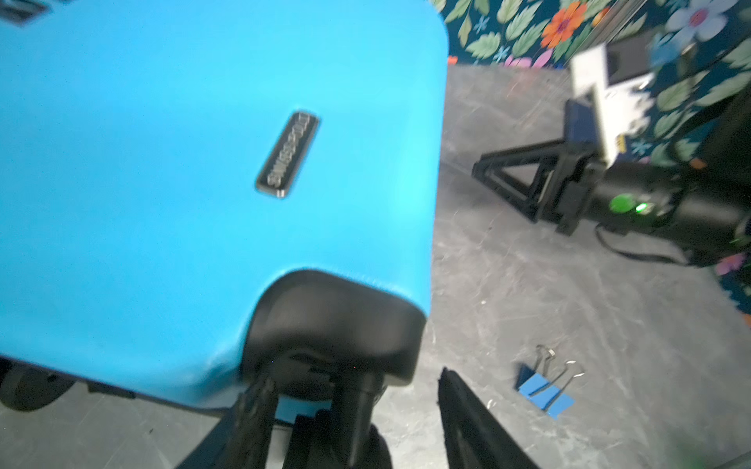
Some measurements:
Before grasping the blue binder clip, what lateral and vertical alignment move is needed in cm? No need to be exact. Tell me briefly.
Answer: Approximately 21 cm to the right and 20 cm down.
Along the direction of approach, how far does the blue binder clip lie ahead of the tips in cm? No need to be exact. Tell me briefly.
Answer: Roughly 14 cm.
